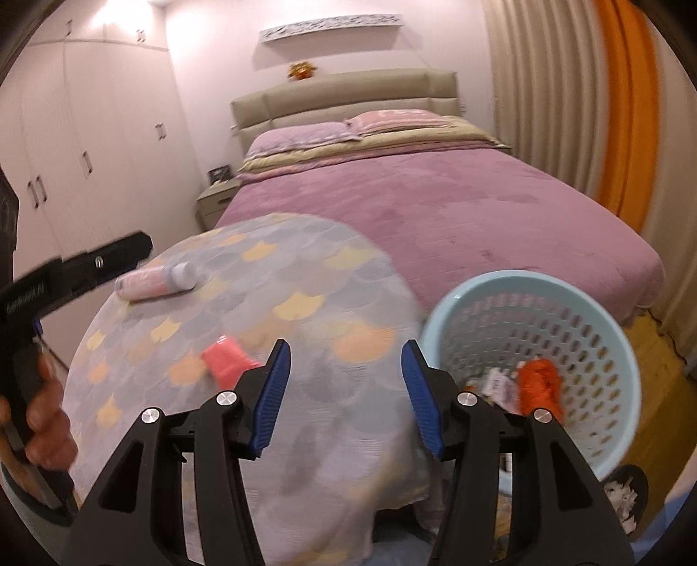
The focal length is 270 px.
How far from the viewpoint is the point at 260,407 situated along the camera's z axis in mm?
78

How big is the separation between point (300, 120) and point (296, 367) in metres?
2.015

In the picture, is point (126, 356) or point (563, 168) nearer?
point (126, 356)

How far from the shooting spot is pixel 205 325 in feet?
0.956

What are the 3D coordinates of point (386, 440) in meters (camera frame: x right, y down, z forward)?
(0.027, 0.115, 0.171)

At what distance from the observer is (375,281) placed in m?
0.300

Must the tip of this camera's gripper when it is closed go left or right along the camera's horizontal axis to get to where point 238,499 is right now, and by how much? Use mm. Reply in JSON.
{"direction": "left", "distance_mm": 27}

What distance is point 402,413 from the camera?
0.610 ft

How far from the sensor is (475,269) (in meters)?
0.568

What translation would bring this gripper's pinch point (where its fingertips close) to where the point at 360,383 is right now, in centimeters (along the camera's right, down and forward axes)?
(0.8, 4.6, 8.1)

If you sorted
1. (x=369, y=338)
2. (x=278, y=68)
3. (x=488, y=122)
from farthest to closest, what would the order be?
(x=488, y=122) > (x=278, y=68) > (x=369, y=338)

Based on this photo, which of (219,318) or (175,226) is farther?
(175,226)

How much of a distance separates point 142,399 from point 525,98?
253.6cm

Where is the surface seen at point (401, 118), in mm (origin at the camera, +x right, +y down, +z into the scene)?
(345, -1076, 1495)

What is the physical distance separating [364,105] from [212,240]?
185.5 centimetres

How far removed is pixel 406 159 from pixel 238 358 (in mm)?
1419

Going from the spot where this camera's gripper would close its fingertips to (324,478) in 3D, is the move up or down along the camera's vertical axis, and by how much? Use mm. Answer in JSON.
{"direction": "down", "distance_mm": 102}

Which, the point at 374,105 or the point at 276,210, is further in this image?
the point at 374,105

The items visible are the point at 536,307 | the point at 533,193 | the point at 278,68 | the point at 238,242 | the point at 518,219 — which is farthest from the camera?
the point at 278,68

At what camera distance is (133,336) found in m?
0.296

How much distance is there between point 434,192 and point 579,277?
614 mm

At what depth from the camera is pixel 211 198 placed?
1.901 meters

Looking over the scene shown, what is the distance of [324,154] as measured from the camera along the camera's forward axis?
1440 millimetres

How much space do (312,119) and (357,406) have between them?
6.736 ft

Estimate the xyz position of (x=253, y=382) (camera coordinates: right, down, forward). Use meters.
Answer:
(-0.035, 0.037, 0.091)

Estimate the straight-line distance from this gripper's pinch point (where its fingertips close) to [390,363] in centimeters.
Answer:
10.2

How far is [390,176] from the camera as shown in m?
1.145
